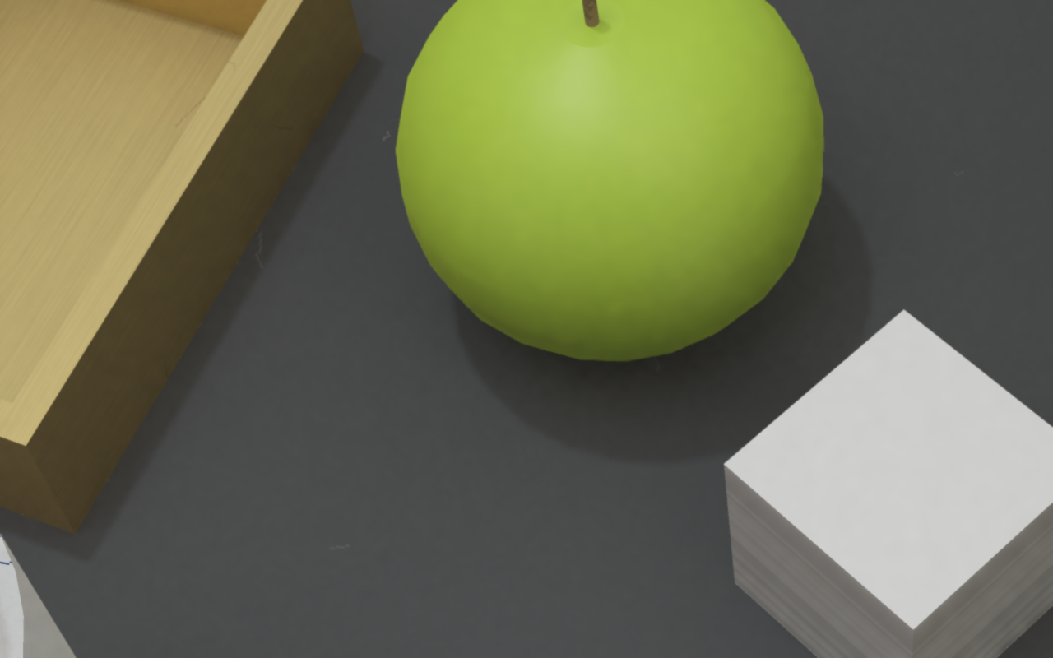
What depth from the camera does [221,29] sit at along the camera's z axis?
0.529 metres

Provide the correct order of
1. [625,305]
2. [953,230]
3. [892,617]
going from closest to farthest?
[892,617] < [625,305] < [953,230]

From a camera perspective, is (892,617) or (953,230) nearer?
(892,617)

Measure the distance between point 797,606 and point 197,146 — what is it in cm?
14.6

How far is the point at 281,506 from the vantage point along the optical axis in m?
0.466

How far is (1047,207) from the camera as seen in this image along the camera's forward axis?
48.3 centimetres

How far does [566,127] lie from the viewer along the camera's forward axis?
0.420 m

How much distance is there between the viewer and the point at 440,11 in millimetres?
529

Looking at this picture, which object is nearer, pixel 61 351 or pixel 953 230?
pixel 61 351

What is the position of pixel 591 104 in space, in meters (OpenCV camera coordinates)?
(0.011, -0.038, 0.420)

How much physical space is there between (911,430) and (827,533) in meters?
0.024

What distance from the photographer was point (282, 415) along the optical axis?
47.7 cm

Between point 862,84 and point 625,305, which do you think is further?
point 862,84

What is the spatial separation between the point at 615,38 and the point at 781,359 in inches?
3.17

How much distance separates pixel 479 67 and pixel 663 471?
8.6 cm

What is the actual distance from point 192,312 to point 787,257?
0.121m

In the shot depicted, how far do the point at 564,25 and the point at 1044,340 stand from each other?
114 mm

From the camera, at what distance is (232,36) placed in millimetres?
528

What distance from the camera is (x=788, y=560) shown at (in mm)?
415

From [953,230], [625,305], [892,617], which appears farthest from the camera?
[953,230]

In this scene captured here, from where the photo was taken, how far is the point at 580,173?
41.9 centimetres

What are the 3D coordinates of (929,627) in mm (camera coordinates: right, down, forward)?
(65, 48, 395)

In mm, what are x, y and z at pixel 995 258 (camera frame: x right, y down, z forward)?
(92, -14, 478)
